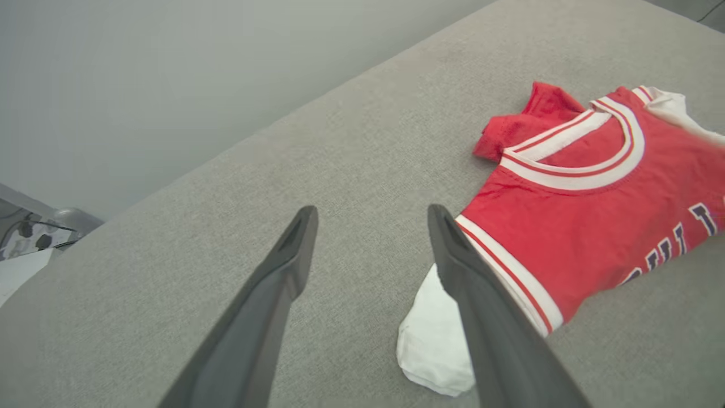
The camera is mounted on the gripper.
camera to point (136, 195) distance pls
Measure in m. Tell me briefly. 0.525 m, roughly.
distance from camera to point (623, 116), in m? Tell me briefly. Looks like 0.239 m.
What depth would a depth sensor at the camera report for point (390, 219), in m? Tell me briefly. Depth: 0.255 m.
Distance to point (192, 37) exceeds distance to point (227, 227) by how much, in m? Tell me briefly. Estimated 0.115 m.
how far is it point (192, 37) to point (136, 195)
Measure in m. Answer in a sentence. I get 0.331 m.
What's the camera depth reading for point (65, 342), in m? Tell me briefly. 0.236 m.
How far is point (535, 123) from where the picture was taken, in m? Tell me briefly. 0.253 m, roughly.
